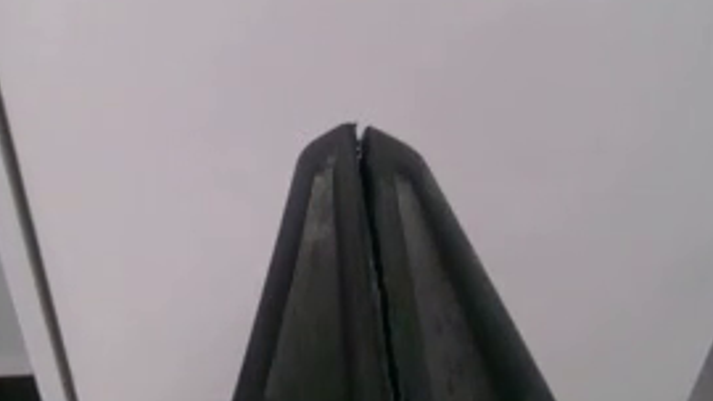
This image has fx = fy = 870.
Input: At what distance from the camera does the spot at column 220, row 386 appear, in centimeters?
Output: The camera is 30.5 centimeters from the spot at column 220, row 386.
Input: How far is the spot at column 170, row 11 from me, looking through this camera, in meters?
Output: Roughly 0.221 meters from the viewpoint.
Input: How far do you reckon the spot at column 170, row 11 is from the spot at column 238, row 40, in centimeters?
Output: I get 2.0 centimeters.
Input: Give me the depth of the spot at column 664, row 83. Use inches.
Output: I'd estimate 9.9 inches.
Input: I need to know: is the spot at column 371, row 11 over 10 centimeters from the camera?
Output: yep
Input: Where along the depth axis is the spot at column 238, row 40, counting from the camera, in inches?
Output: About 9.0 inches.
